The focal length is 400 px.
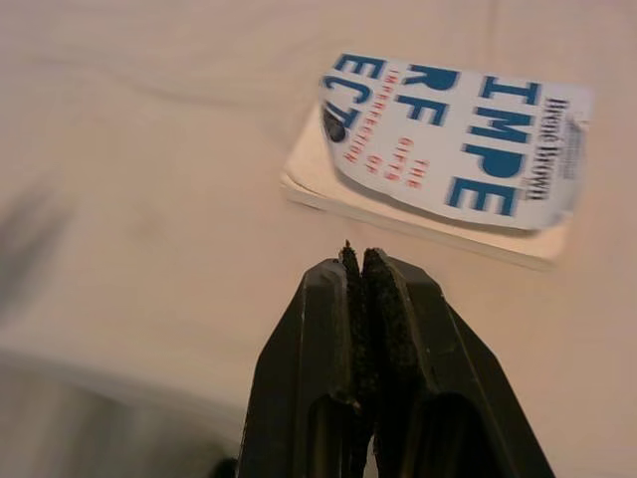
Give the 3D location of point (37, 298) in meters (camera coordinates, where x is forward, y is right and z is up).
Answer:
(0.335, -0.231, -0.052)

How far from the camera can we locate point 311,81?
1.188 feet

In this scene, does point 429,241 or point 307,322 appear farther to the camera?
point 429,241

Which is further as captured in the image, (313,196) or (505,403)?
(313,196)

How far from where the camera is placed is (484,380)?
0.205ft

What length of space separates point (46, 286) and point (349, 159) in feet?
0.884

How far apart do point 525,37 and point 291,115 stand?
0.205m

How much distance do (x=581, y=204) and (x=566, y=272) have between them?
5.0 cm

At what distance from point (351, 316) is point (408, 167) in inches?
9.50

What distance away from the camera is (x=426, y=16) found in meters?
0.364

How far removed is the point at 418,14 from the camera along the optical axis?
0.367 metres

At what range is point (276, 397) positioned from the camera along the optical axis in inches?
2.37

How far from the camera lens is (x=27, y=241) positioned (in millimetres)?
355

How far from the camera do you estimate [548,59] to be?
1.064 feet

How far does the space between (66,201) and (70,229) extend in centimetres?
3.0

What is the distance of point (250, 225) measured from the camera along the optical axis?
0.321 m

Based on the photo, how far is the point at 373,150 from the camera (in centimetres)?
30.9

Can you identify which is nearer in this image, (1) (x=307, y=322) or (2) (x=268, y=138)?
(1) (x=307, y=322)

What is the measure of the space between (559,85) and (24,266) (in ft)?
1.507

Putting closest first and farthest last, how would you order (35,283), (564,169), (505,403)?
1. (505,403)
2. (564,169)
3. (35,283)

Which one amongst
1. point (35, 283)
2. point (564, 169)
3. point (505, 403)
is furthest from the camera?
point (35, 283)

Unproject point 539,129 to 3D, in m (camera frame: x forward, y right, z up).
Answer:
(0.291, 0.160, 0.076)

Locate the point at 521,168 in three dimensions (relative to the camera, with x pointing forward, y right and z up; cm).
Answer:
(27.6, 13.9, 4.5)
